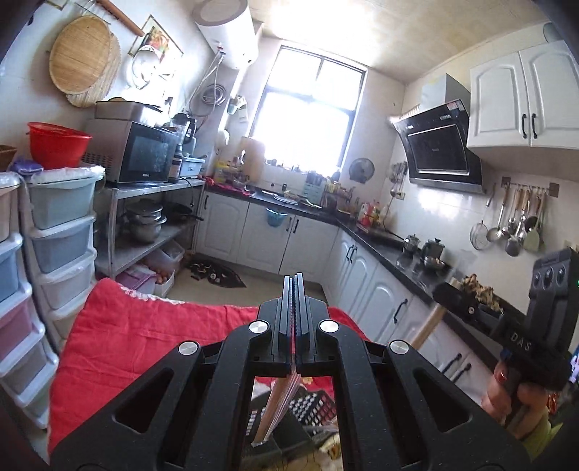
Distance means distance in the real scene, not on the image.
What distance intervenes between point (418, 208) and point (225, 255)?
180.4 centimetres

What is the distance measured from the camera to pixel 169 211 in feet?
5.25

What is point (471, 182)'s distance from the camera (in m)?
1.02

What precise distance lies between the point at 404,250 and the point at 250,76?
2.41 m

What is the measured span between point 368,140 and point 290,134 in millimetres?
919

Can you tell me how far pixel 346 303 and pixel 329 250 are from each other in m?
0.68

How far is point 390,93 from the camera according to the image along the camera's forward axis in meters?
2.23

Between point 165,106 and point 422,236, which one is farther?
point 422,236

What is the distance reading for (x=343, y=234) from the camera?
1.85m

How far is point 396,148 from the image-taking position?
2.28 metres

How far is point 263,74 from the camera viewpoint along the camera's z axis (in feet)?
7.03

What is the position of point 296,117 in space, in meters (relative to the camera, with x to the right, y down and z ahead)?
(0.085, -1.309, 2.360)

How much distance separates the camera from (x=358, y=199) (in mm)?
2422

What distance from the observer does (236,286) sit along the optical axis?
181.6 cm

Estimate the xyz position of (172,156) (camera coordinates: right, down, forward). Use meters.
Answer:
(-0.624, -0.399, 1.038)

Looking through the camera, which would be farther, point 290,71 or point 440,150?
point 290,71

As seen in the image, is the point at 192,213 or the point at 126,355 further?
the point at 192,213
